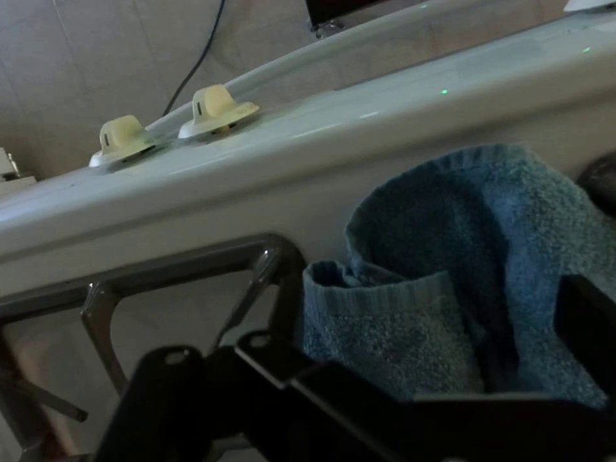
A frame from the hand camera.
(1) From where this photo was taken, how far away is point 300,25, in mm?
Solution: Close to 1369 millimetres.
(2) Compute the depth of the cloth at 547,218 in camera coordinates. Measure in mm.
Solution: It's about 181 millimetres away.
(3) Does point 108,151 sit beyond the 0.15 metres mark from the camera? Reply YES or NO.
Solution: YES
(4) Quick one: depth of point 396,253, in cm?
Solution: It's 21.4 centimetres away.
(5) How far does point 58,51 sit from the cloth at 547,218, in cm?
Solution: The distance is about 180.9 centimetres.
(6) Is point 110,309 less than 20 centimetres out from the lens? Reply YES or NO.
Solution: NO
